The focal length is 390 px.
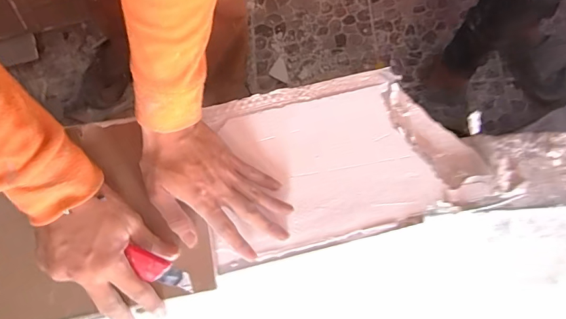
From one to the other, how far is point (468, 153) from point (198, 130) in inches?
12.99

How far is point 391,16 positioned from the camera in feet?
3.596

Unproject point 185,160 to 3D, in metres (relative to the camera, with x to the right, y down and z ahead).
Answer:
(-0.103, 0.001, 0.420)

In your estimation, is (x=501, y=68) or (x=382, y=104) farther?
(x=501, y=68)

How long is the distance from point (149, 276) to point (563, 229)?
1.617 feet

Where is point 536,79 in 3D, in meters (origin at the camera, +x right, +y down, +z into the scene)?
(0.650, -0.206, 1.014)

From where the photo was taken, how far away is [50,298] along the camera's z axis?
399 millimetres

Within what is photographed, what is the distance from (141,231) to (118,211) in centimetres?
3.2

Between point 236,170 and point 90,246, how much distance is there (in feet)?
0.547

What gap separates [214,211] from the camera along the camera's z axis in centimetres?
42.3

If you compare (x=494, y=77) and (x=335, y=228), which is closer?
(x=335, y=228)

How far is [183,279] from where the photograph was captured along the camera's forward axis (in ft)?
1.244

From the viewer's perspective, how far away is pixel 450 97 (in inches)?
38.06

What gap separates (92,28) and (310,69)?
0.580 meters

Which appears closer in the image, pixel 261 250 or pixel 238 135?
pixel 261 250

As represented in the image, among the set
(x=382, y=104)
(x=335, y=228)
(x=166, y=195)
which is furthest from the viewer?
(x=382, y=104)

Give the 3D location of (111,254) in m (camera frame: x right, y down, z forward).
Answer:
(-0.156, 0.086, 0.359)

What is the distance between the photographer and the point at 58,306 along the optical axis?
0.399 m

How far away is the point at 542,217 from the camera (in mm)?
482

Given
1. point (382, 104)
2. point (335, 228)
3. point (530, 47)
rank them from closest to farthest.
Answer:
1. point (335, 228)
2. point (382, 104)
3. point (530, 47)

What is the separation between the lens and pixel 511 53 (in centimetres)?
103.6

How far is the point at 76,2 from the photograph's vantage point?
1.003 meters

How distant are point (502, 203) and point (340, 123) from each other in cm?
21.4
